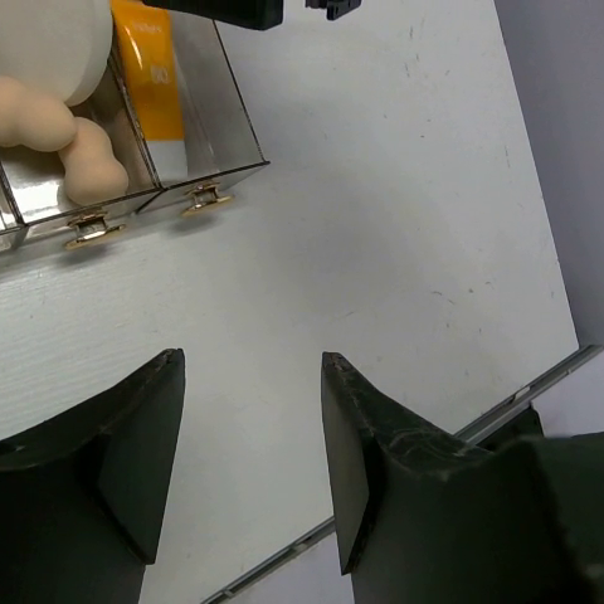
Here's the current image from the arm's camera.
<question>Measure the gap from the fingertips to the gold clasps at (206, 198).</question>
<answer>21.0 centimetres</answer>
